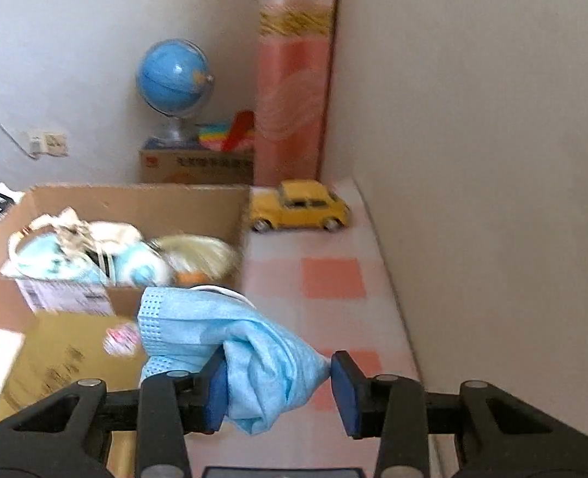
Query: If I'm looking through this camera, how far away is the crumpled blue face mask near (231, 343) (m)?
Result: 0.131 m
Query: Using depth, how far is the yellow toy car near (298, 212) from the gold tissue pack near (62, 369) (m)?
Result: 0.284 m
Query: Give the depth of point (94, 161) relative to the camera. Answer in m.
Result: 1.282 m
